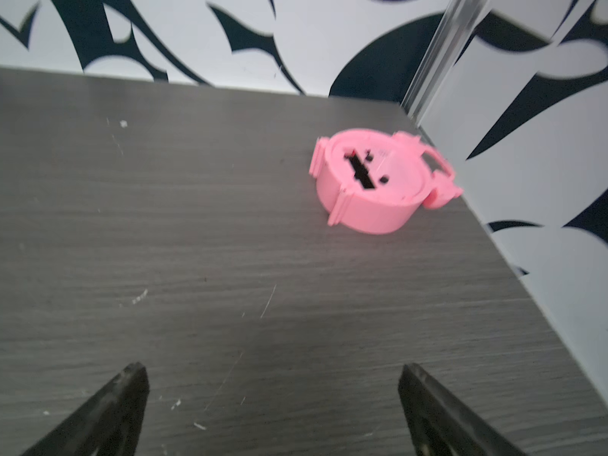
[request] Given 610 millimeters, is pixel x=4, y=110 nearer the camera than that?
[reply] yes
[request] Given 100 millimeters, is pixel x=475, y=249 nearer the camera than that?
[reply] no
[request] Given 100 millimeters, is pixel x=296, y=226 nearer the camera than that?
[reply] no
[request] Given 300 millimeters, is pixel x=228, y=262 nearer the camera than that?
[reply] yes
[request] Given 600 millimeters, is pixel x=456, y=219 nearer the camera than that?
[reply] yes
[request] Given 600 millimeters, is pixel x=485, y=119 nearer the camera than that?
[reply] yes
